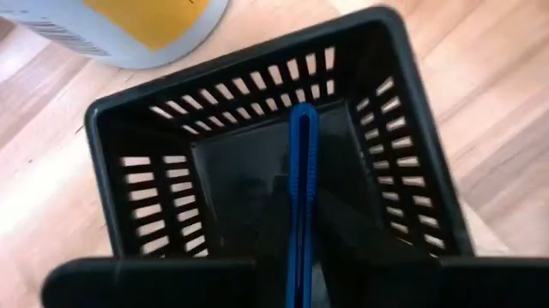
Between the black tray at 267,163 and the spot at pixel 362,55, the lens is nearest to the spot at pixel 362,55.
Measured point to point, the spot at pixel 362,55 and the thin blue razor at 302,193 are 53 mm apart.
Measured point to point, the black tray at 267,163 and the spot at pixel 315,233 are 50 mm apart.
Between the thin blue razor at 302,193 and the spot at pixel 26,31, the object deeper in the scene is the spot at pixel 26,31.
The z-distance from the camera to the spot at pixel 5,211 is 165 mm.
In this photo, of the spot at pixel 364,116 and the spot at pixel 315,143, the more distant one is the spot at pixel 364,116.
